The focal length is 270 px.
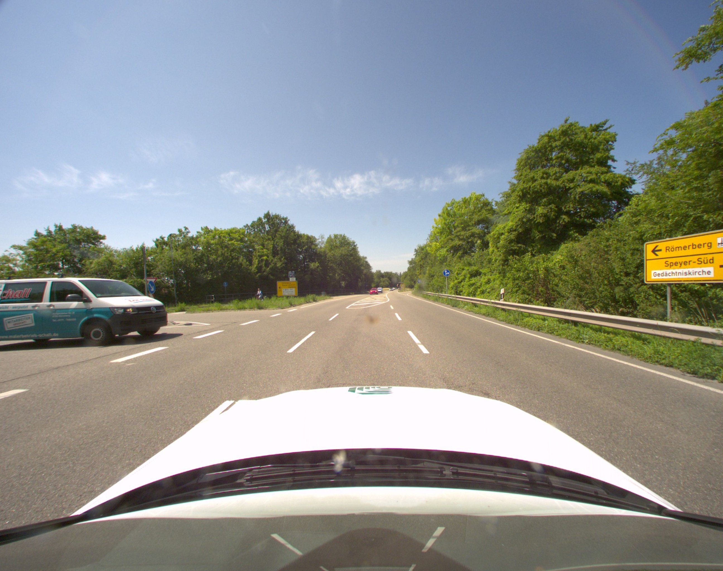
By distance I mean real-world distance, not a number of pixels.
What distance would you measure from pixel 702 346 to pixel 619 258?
5.85 meters

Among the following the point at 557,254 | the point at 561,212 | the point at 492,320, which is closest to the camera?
the point at 492,320

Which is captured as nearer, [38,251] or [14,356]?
[14,356]

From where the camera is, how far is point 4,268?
86.7 ft

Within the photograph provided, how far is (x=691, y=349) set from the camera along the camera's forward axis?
14.9 feet

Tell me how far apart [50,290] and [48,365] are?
3282 millimetres

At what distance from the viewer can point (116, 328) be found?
7.35m

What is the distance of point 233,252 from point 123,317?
39.9 metres

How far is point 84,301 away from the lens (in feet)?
23.9

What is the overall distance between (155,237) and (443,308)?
39206mm

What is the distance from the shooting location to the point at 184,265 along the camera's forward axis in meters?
31.7

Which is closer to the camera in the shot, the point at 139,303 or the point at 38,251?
the point at 139,303

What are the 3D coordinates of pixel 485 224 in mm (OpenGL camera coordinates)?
(14737, 7268, -33548)

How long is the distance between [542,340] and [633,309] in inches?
181

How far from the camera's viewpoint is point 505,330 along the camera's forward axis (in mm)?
8737

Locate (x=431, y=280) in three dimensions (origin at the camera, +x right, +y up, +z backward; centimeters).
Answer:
(878, 51, -3667)

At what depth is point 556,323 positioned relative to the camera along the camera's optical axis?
26.7 feet

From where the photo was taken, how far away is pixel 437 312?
14561 millimetres

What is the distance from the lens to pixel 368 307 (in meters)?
19.2

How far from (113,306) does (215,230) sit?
38.6 meters

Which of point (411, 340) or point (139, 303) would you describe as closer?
point (411, 340)

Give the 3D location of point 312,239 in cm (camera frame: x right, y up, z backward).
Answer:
(-1148, 923, -5751)

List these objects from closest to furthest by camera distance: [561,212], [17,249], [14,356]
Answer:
[14,356] < [561,212] < [17,249]
